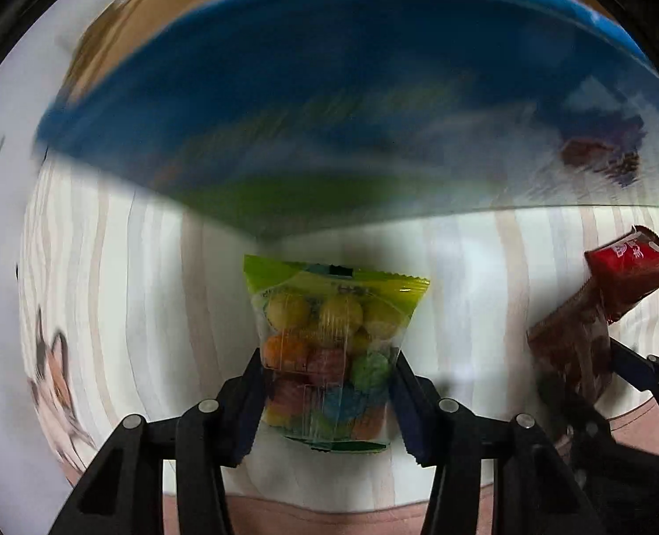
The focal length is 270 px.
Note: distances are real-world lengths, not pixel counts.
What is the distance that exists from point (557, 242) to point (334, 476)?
17.4 centimetres

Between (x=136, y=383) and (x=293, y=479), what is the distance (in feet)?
0.362

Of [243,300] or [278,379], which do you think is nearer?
[278,379]

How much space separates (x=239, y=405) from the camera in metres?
0.069

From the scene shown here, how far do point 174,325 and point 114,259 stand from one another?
70 millimetres

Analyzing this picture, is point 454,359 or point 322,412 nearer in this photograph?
point 322,412

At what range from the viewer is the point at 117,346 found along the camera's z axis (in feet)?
0.423

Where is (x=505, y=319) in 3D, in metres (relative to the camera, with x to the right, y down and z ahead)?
(0.086, 0.024, 0.110)

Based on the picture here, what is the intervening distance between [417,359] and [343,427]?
0.162 ft

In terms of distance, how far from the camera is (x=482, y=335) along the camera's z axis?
0.111m

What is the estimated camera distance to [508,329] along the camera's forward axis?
0.109 metres

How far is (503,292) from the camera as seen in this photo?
112 mm

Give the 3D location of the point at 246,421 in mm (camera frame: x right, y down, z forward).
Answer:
(-25, 45, 68)

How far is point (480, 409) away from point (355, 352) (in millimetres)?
81

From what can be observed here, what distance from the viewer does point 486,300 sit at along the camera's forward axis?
11.3 centimetres

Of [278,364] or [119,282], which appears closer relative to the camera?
[278,364]

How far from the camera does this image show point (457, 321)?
0.372ft

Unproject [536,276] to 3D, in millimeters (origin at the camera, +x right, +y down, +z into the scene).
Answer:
(106, 3, 109)

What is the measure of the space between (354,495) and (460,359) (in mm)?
94

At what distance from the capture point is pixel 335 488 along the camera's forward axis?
110mm

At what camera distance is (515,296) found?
0.110 m
